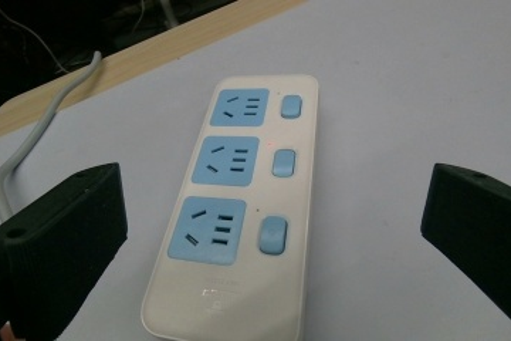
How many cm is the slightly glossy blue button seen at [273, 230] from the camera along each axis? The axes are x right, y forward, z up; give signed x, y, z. (1.1, 14.3, -2.8)
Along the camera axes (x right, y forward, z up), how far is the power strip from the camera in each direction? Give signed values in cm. (-1.1, 13.2, -5.4)
